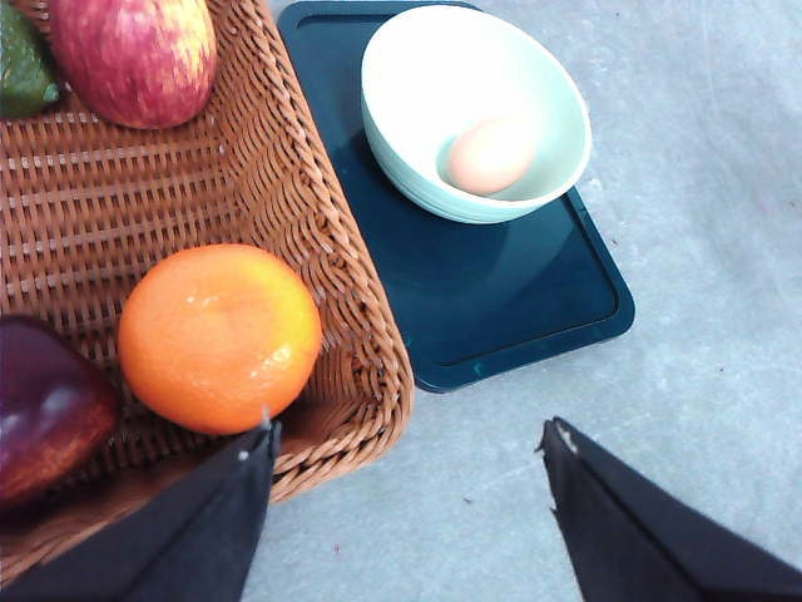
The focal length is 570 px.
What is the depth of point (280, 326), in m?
0.22
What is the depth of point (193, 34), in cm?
26.0
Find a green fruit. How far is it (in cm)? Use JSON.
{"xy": [29, 88], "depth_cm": 25.5}
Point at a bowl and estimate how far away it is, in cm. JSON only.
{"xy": [444, 68], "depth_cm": 36.6}
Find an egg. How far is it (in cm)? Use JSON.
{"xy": [491, 156], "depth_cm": 34.2}
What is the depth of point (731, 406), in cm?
36.9
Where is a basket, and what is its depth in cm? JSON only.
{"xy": [102, 200], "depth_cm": 28.0}
